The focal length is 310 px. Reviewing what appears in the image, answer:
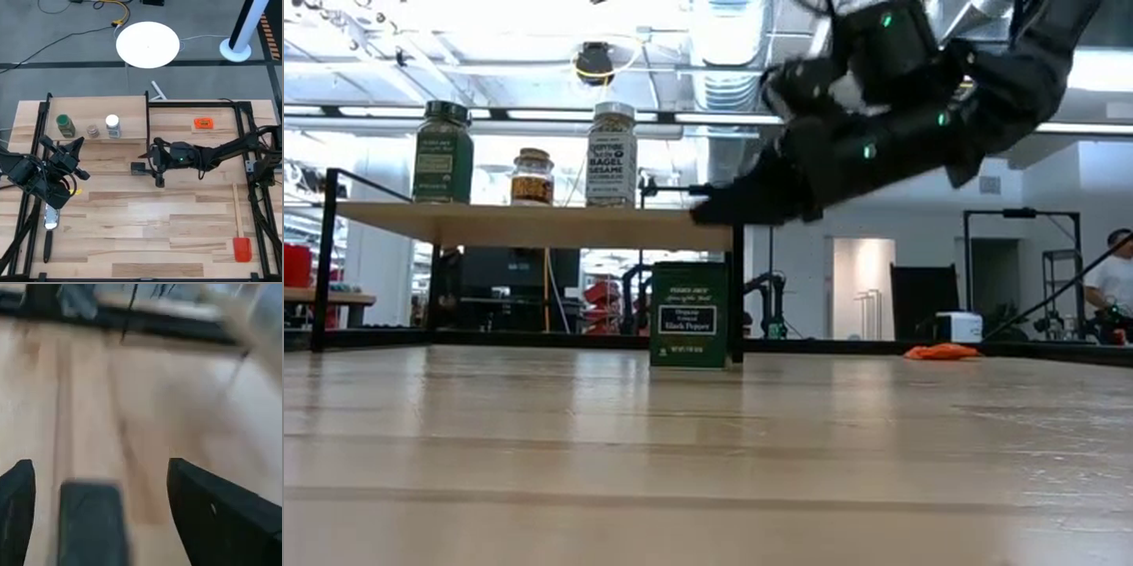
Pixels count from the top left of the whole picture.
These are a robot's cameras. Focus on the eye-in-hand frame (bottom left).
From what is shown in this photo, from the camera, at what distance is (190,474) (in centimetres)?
9.6

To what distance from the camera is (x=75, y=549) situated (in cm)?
12.7

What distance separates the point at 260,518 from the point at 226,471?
0.253 m

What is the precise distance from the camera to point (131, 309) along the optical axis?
544 millimetres

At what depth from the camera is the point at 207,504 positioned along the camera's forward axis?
86 millimetres

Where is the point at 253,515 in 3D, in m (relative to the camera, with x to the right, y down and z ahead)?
(0.023, 0.019, 0.074)

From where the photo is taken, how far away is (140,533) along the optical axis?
23.8 cm

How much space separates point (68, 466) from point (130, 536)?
0.077m

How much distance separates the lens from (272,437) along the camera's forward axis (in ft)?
1.260

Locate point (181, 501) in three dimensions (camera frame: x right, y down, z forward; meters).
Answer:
(0.011, 0.023, 0.100)

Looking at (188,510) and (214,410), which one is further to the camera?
(214,410)

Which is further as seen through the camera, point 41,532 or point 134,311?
point 134,311

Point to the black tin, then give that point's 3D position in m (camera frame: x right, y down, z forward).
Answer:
(91,534), at (-0.021, 0.047, 0.134)

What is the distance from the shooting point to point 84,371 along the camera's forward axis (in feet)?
1.273

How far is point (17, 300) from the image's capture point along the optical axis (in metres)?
0.457

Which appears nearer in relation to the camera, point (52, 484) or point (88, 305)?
point (52, 484)

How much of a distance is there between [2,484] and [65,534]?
0.205 feet

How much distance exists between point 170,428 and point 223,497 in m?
0.265
